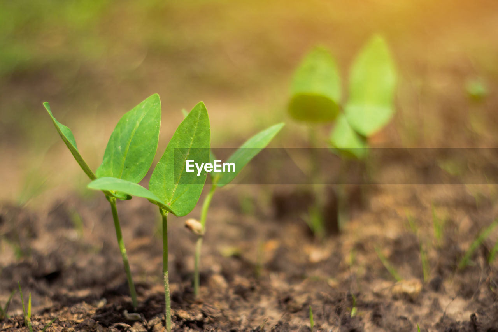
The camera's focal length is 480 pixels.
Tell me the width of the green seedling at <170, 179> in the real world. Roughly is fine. Best guess: 41 millimeters.
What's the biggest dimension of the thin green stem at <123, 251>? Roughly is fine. My estimate is 47 millimeters.
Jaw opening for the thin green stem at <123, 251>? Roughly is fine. Approximately 2 millimeters.
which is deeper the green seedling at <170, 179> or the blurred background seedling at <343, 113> I think the blurred background seedling.
